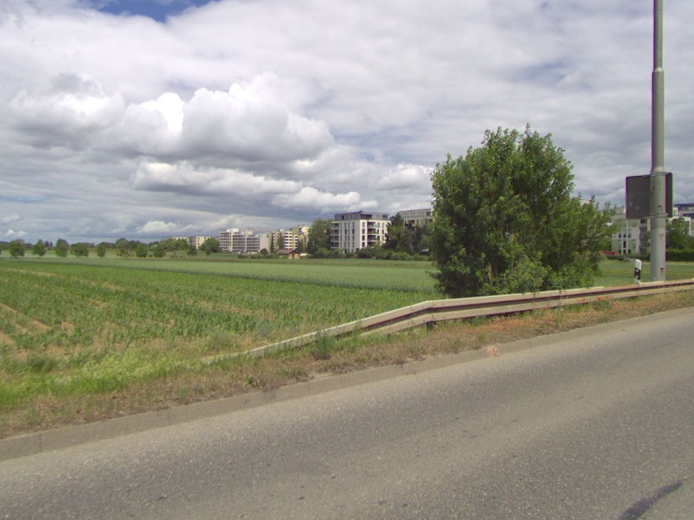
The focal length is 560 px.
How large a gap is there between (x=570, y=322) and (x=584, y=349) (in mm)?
1588

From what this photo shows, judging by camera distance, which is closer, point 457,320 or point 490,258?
point 457,320

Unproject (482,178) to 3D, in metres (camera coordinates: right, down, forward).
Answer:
(2.44, -1.42, 10.38)

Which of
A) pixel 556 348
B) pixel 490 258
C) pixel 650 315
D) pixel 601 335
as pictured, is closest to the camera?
pixel 556 348

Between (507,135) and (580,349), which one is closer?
(580,349)

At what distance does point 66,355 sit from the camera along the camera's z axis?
42.5 ft

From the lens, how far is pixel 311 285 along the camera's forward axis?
38568 mm

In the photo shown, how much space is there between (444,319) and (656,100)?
11.5 m

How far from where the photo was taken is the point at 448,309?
29.3 ft

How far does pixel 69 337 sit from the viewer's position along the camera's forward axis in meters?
14.7

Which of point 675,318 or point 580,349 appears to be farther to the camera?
point 675,318

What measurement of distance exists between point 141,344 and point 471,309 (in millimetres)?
8887

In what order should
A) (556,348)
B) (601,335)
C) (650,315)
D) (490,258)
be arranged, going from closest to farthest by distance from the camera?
1. (556,348)
2. (601,335)
3. (490,258)
4. (650,315)

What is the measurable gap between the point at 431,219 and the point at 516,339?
3108 mm

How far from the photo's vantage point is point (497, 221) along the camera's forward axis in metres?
10.9

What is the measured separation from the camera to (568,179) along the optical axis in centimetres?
1112

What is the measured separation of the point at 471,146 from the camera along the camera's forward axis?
37.5 feet

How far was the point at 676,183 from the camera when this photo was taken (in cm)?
1656

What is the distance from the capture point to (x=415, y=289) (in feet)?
116

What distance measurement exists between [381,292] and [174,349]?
21.0 meters

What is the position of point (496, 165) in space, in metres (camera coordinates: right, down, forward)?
(2.65, -1.62, 10.22)

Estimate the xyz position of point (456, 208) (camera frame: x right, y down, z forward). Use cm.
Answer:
(198, -91, 1041)

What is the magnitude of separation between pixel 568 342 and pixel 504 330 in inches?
49.0
